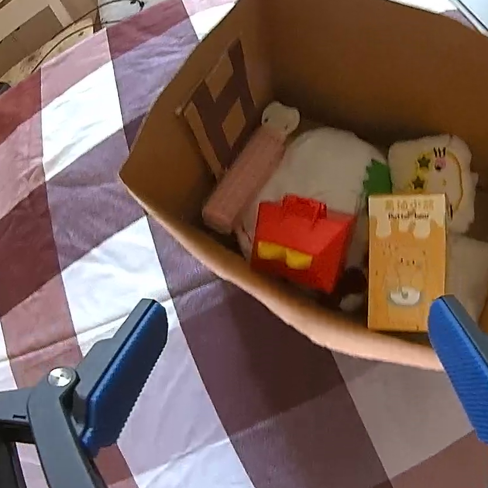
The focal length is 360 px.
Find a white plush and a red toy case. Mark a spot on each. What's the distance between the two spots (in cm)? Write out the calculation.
White plush: pixel (331, 167), depth ~ 24.5 cm
Red toy case: pixel (302, 246), depth ~ 18.4 cm
Gap across the image ~ 5.1 cm
Depth gap = 24.5 - 18.4 = 6.1 cm
Distance = sqrt(gap across the image**2 + depth gap**2) = sqrt(5.1**2 + 6.1**2) = 8.0 cm
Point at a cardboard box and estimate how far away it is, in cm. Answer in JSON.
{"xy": [425, 55], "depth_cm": 18.9}
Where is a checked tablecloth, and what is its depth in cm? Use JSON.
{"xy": [33, 184], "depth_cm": 31.4}
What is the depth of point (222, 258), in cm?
16.3
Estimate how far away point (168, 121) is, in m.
0.160
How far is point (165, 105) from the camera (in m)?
0.154
